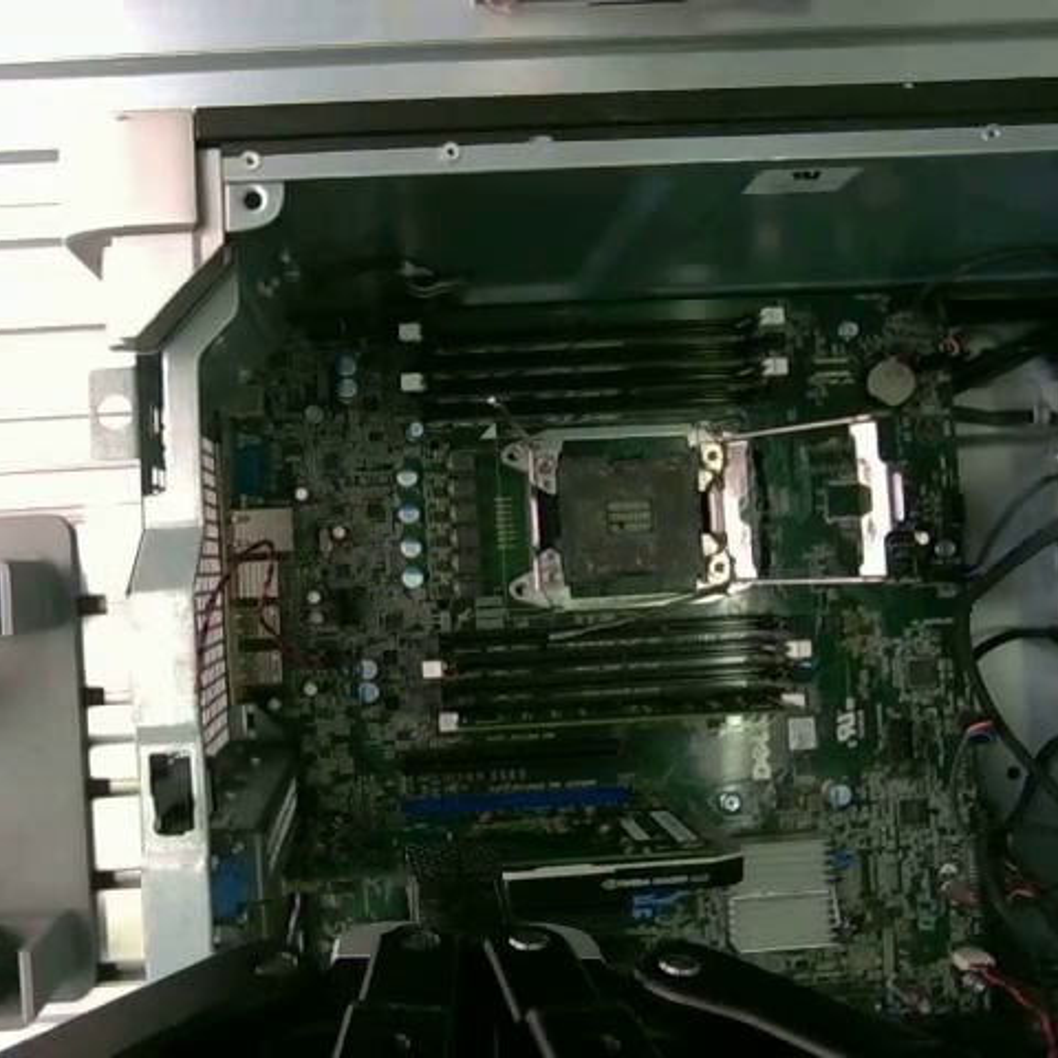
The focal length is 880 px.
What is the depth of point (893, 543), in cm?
31.9
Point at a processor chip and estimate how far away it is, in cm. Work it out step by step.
Pixel: (629, 508)
Endpoints: (558, 522), (702, 522)
Apparent span = 702 - 558 = 144 px
True span ≈ 6.0 cm
Distance from the camera = focal length · true span / apparent span = 880 · 6.0 / 144 = 36.7 cm
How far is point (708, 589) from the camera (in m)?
0.360
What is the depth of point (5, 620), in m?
0.334
